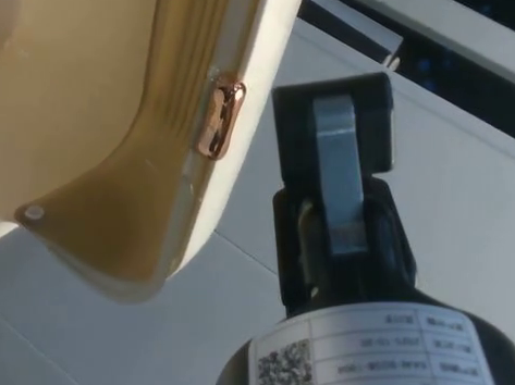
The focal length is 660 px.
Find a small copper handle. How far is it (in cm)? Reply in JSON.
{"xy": [230, 91], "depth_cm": 28.6}
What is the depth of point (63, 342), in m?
1.343
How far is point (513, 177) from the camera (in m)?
1.125
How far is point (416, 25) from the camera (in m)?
1.691
